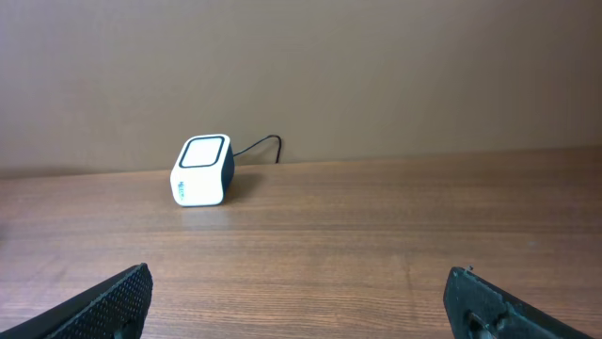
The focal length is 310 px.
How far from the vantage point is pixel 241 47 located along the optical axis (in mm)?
553

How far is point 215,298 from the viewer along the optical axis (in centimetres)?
33.2

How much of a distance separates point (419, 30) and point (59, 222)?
0.693m

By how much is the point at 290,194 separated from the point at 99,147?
1.569 ft

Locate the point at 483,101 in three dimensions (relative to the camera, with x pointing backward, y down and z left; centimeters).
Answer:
(-54.6, -12.1, -33.3)

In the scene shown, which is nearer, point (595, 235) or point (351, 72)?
point (595, 235)

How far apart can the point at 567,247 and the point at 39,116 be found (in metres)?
0.955

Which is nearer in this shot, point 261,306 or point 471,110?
point 261,306

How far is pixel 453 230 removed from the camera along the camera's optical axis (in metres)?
0.388

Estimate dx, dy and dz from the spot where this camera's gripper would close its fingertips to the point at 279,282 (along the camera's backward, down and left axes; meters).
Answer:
(-0.248, 0.094, 0.020)

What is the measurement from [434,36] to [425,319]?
44.1cm

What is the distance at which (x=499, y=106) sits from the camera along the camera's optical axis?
1.793 feet

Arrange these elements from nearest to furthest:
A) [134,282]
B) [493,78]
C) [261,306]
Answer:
[134,282], [261,306], [493,78]

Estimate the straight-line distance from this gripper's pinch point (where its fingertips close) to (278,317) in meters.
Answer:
0.235

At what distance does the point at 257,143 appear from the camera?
2.087 ft

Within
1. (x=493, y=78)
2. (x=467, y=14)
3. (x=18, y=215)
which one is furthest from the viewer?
(x=18, y=215)

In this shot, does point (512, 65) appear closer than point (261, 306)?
No

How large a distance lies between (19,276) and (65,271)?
0.208ft

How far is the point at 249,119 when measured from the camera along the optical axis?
2.011 feet

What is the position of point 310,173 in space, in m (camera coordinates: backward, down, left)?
(-0.579, 0.010, -0.024)

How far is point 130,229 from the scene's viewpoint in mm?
474

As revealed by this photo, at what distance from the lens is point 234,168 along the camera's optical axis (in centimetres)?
59.2

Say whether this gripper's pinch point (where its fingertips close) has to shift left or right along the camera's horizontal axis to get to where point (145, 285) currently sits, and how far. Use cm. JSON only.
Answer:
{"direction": "left", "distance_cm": 4.6}

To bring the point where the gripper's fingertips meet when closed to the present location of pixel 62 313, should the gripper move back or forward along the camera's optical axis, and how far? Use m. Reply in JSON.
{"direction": "back", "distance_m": 0.032}

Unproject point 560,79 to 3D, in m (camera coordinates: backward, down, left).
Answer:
(-0.515, -0.151, -0.447)

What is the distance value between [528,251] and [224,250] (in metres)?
0.362

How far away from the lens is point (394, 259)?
0.354m
